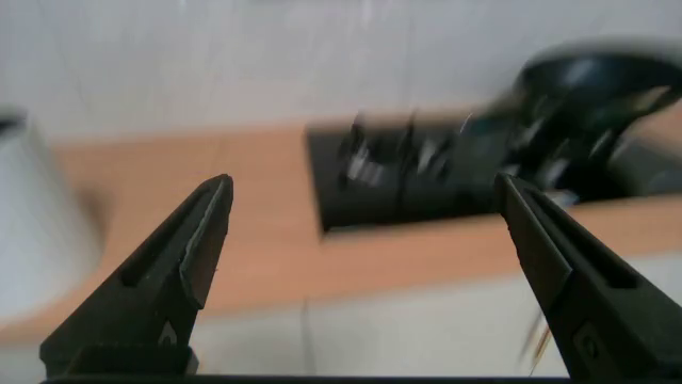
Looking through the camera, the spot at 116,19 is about 0.742 m away.
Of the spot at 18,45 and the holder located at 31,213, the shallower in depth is the holder located at 31,213.
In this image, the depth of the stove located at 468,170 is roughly 0.617 m.
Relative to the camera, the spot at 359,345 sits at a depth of 0.583 m.
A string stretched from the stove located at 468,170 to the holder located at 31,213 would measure 0.613 m.
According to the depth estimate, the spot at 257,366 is 0.569 m from the camera.
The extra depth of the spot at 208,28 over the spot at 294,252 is 0.313 m.
